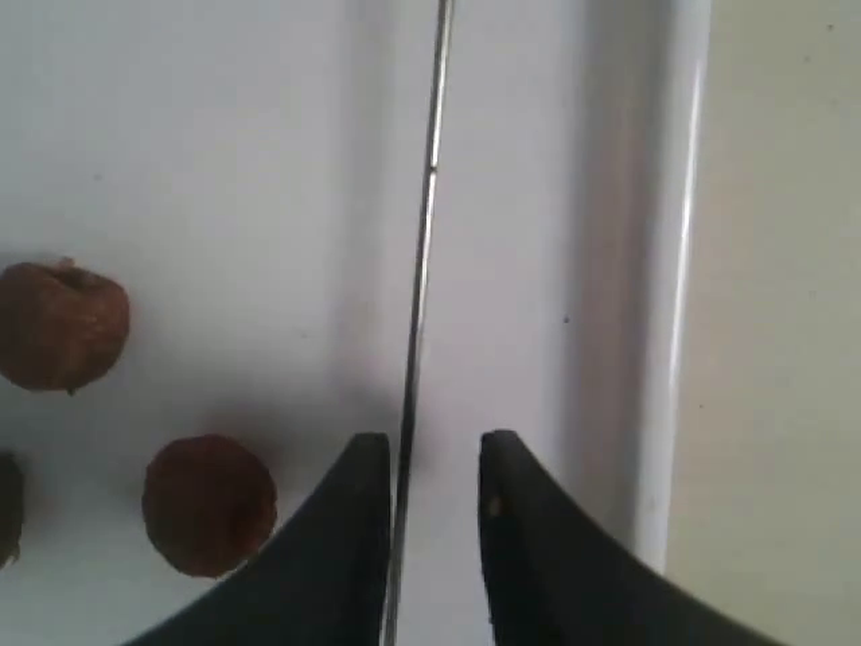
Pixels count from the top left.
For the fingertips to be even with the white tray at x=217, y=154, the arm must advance 3.2 cm.
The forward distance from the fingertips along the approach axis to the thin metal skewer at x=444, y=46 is 3.1 cm.
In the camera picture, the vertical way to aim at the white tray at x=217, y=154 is up.
